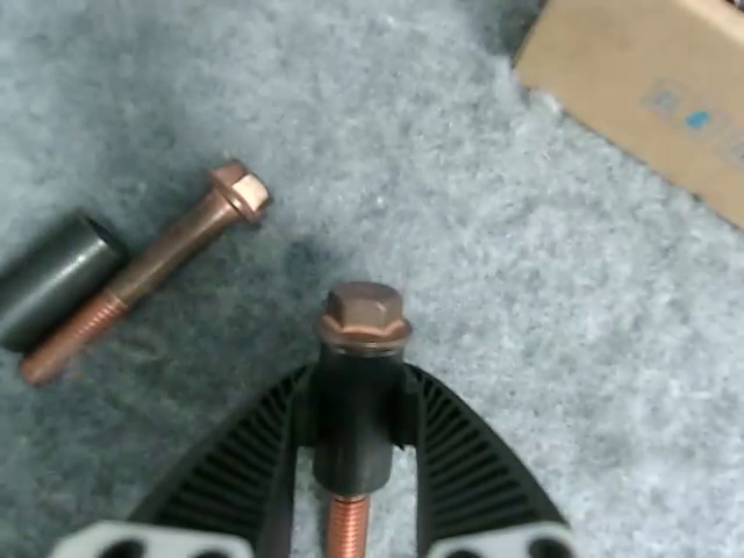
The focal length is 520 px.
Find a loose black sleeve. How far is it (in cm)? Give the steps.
Position in the image: (52, 280)
Edge pixels: (25, 253), (75, 308)
Size in the image = √((75 − 25)² + (308 − 253)²) = 74 px
True size ≈ 1.7 cm
Depth = focal length × true size / size in the image = 520 × 1.7 / 74 = 11.9 cm
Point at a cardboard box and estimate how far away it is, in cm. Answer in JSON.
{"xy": [651, 87], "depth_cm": 12.4}
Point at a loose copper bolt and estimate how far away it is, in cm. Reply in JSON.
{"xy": [145, 271], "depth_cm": 12.5}
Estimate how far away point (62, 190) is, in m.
0.136
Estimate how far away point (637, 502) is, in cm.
13.3
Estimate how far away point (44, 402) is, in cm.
12.6
